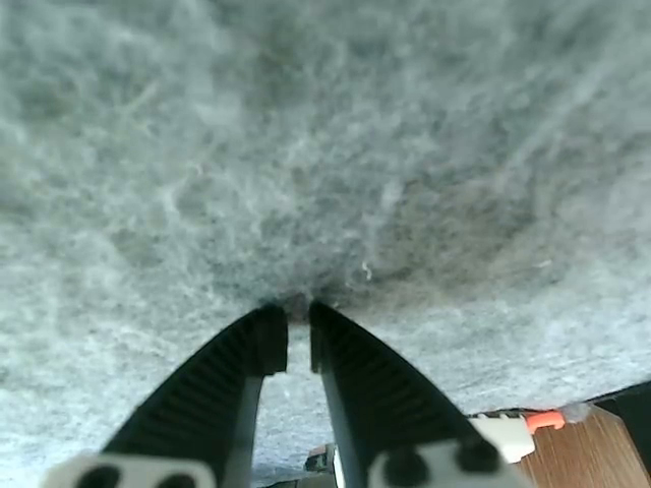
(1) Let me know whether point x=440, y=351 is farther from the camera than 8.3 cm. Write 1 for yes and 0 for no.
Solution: 1
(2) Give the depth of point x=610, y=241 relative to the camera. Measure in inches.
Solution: 4
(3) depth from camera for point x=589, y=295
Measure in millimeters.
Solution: 121
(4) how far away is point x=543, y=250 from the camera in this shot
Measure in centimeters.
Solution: 9
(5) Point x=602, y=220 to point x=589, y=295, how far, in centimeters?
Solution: 4
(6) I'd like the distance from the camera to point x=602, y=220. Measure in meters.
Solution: 0.09
